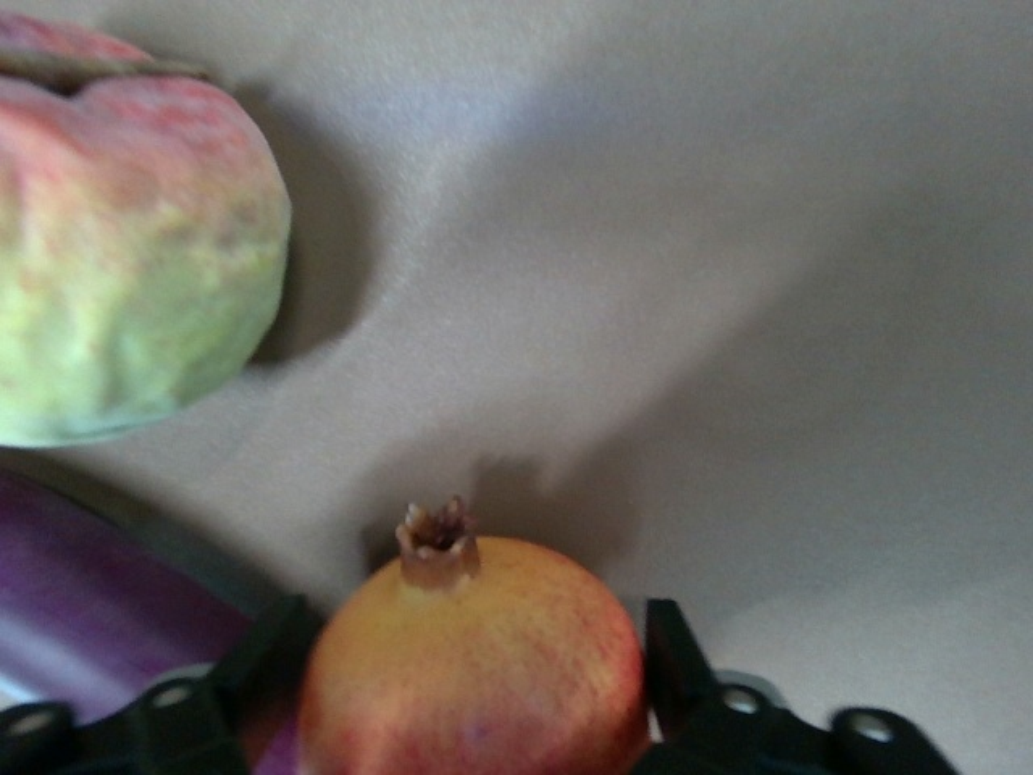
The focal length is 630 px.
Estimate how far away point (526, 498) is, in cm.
15.3
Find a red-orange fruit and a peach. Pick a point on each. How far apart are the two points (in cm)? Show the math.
Red-orange fruit: at (481, 654), depth ≈ 11.3 cm
Peach: at (146, 205), depth ≈ 8.8 cm
Offset in the image plane ≈ 8.8 cm
Depth offset = 11.3 - 8.8 = 2.5 cm
Distance = √(offset in the image plane² + depth offset²) = √(8.8² + 2.5²) = 9.1 cm
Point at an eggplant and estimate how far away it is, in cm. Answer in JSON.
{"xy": [102, 617], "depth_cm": 13.8}
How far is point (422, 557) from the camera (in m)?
0.123
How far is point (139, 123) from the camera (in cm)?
9.3
